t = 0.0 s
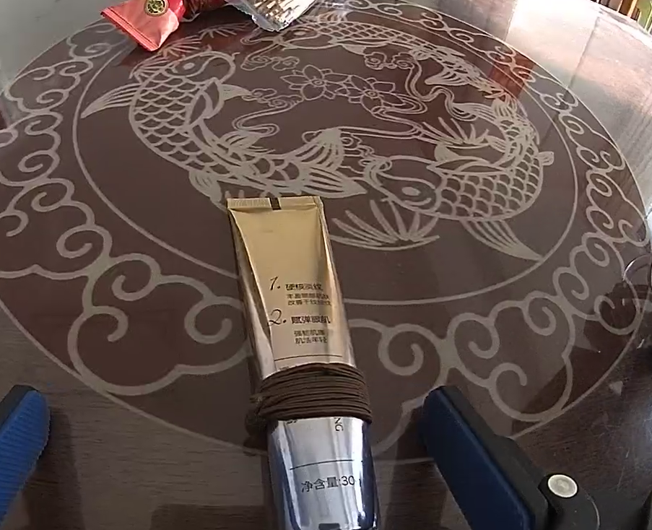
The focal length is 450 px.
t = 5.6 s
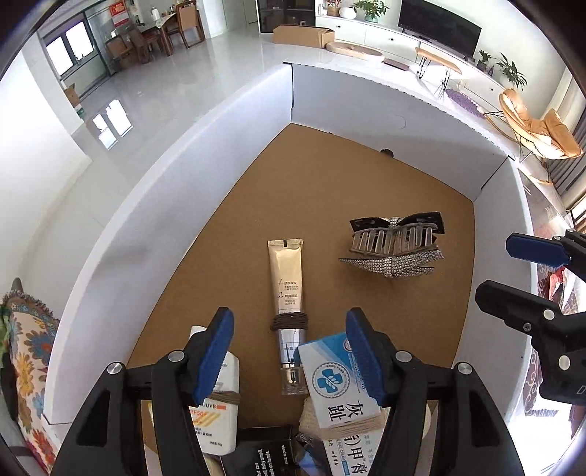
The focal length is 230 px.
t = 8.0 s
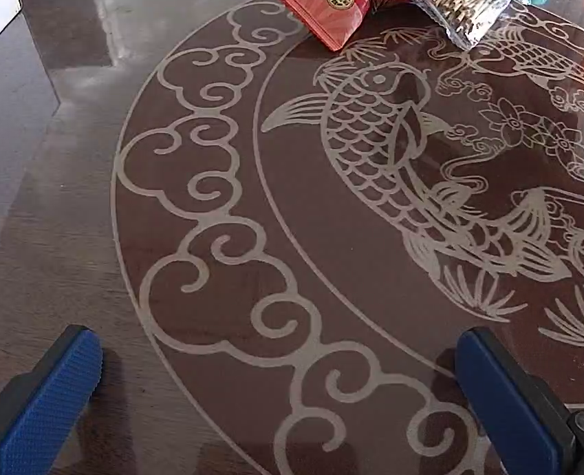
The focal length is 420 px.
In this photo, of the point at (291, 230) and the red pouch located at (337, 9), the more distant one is the red pouch located at (337, 9).
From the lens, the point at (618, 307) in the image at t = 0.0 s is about 6 inches away.
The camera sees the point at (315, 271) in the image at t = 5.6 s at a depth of 8 inches.
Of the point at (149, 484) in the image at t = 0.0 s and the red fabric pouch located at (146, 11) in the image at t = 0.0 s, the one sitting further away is the red fabric pouch located at (146, 11) in the image at t = 0.0 s.
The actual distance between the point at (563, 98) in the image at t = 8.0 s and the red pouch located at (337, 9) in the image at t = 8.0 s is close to 6 inches.
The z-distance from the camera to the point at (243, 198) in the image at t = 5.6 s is 9 inches.
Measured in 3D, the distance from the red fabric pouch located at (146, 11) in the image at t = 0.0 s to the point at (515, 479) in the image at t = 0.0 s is 11 inches.
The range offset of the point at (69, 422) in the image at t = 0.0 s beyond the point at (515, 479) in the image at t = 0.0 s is 1 inch.
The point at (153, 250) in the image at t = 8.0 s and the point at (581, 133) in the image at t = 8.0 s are 9 inches apart.
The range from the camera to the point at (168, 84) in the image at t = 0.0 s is 8 inches.
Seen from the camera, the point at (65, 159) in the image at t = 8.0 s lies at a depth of 7 inches.
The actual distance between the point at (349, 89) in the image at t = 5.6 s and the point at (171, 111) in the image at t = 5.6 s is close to 74 inches.
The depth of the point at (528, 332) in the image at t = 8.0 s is 5 inches.
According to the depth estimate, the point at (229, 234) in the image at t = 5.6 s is 9 inches from the camera.
